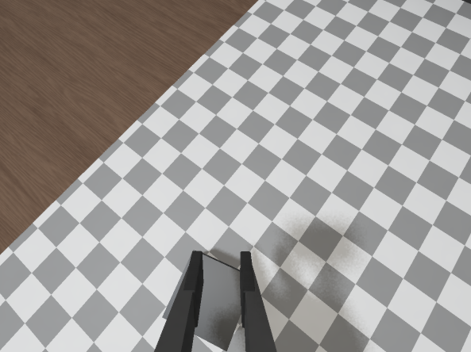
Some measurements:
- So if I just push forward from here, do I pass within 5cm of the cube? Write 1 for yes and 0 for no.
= 0
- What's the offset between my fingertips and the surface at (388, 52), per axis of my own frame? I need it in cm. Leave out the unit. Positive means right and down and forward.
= [21.6, -13.2, 26.8]
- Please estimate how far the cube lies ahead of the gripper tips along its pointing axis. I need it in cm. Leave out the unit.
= 4.3
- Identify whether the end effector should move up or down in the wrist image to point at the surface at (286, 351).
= down
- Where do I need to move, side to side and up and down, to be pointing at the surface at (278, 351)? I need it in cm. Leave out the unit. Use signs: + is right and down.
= [4.9, 14.1]
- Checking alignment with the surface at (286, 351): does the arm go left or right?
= right
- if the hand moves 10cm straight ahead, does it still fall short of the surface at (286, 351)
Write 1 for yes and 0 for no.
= 0
